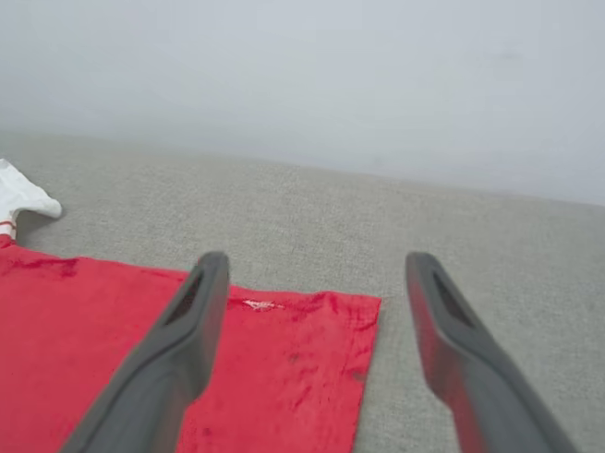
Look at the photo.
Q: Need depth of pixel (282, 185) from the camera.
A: ~16.8 inches
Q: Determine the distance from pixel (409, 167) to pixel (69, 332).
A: ~18.6 inches
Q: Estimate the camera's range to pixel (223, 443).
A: ~8.9 inches
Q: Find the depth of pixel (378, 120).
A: ~23.4 inches
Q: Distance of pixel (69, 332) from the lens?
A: ~11.2 inches
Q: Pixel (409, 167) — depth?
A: ~24.5 inches
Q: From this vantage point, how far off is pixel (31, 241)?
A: ~14.2 inches
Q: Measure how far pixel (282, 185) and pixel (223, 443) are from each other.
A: ~9.8 inches
